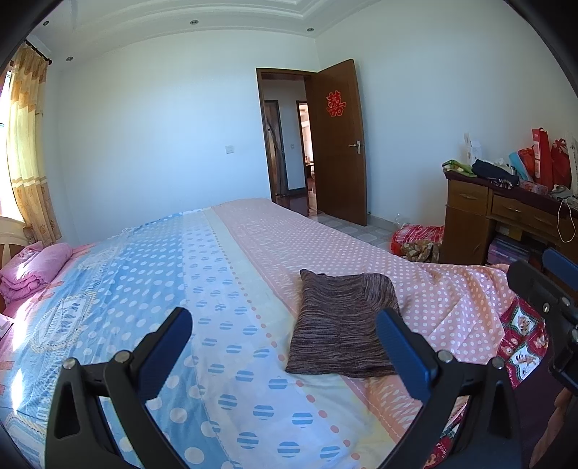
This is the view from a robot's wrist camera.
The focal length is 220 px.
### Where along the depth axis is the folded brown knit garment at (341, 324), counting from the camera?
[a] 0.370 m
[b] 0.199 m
[a] 0.370 m

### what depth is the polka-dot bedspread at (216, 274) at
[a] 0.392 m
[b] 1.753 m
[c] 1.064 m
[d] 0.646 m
[d] 0.646 m

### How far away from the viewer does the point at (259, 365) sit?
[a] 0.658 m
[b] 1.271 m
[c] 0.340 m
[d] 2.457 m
[c] 0.340 m

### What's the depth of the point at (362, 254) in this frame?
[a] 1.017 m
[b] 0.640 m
[b] 0.640 m

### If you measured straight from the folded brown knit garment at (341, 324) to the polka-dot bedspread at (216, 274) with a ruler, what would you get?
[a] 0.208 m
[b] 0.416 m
[b] 0.416 m

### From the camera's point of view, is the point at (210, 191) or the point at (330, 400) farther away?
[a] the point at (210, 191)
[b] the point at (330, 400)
[a] the point at (210, 191)

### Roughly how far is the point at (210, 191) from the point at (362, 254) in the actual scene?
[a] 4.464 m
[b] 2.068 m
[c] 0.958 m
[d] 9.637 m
[b] 2.068 m

